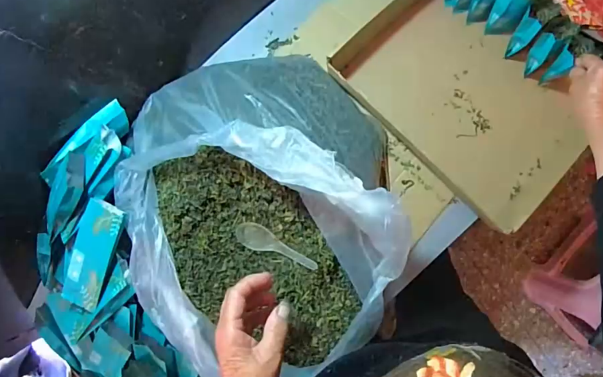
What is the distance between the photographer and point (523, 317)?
1.06 meters

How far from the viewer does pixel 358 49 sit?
0.56 metres

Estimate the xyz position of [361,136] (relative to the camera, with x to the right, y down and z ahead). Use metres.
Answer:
(0.073, -0.066, 0.515)

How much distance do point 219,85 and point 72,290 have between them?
31.8 cm

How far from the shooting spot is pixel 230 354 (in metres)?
0.35

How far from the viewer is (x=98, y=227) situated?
461 mm

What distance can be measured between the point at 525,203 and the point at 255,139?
387 mm

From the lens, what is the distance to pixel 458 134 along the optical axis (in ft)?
1.83

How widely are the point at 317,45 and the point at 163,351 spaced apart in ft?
1.52

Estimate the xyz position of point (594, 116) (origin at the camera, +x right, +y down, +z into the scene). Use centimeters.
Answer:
(30.5, -9.3, 36.1)

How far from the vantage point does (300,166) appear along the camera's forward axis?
0.38 m

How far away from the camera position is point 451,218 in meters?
0.55

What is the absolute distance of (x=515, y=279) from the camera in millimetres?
1056

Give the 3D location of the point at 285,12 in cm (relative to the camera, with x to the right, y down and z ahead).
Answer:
(-4.0, -27.1, 60.1)

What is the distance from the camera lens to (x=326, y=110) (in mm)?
509
